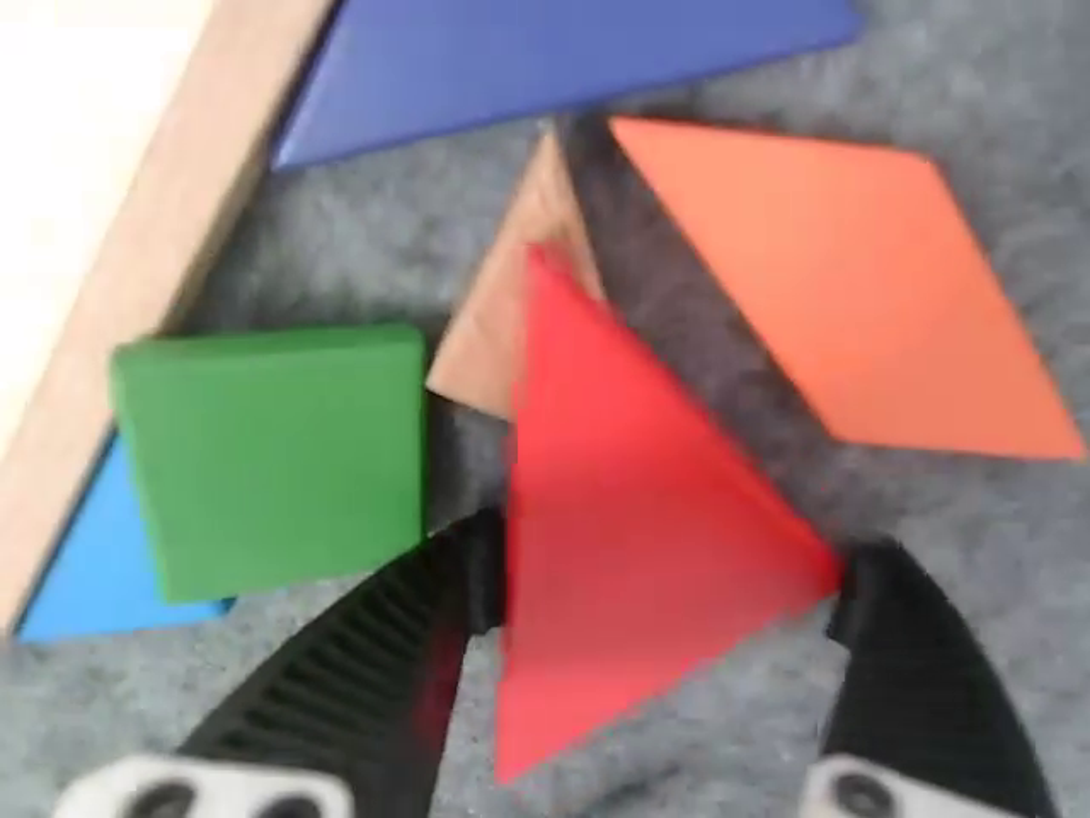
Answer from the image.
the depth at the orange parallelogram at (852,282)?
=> About 9.0 cm from the camera.
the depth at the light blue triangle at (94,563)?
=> About 11.1 cm from the camera.
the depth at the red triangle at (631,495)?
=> About 10.4 cm from the camera.
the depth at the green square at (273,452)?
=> About 9.9 cm from the camera.
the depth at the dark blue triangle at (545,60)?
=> About 8.1 cm from the camera.
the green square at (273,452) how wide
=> I'd estimate 3.6 cm.
